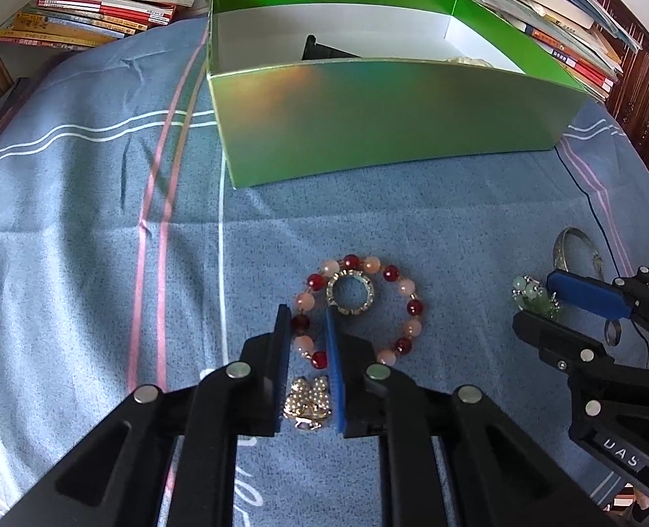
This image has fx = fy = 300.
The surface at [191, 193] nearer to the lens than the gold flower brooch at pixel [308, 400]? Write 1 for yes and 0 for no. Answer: 0
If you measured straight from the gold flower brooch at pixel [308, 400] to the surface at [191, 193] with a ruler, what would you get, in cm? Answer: 12.4 cm.
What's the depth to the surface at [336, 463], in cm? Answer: 10.6 cm.
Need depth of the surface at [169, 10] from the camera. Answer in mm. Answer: 236 mm.
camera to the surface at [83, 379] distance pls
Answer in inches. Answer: 4.1 in.
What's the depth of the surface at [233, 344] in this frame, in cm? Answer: 12.4 cm.
